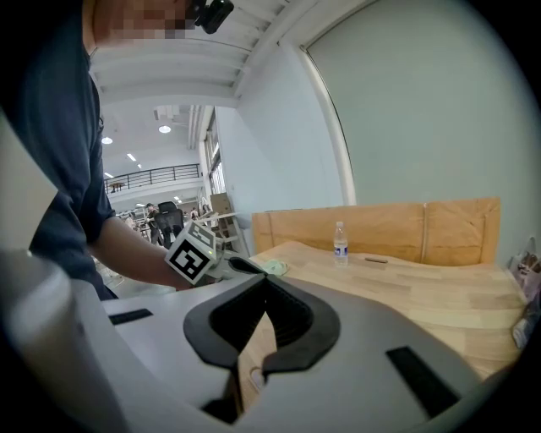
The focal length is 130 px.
Depth to the spot at pixel column 292, row 194, please. Answer in feet. Leave out the unit.

4

Depth to the spot at pixel column 236, row 161, please. Answer in feet. Leave out the unit.

7

Depth to the spot at pixel column 187, row 194, please. Answer in feet. Leave out the unit.

19

Depth to the spot at pixel column 209, row 112, please. Answer in feet. Leave out the unit.

13

Depth to the spot at pixel column 243, row 246, please. Answer in feet. Leave out the unit.

6

Give me the direct distance from the spot at pixel column 292, row 194 to the spot at pixel column 243, row 246. Answer in feet. Leave out the unit.

4

